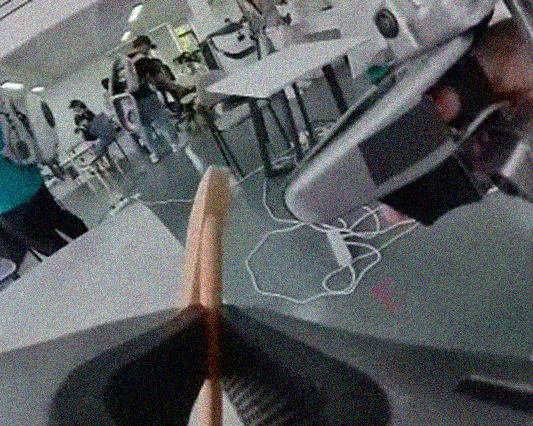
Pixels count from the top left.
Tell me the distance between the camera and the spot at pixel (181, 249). around 0.47 metres
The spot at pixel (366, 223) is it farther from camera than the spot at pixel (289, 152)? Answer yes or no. no
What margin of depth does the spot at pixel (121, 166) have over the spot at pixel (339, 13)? around 0.79 metres
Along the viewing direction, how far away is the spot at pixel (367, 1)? around 2.59 metres
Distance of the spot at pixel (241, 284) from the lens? around 1.34 metres
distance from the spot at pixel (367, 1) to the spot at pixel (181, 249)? around 3.56 metres
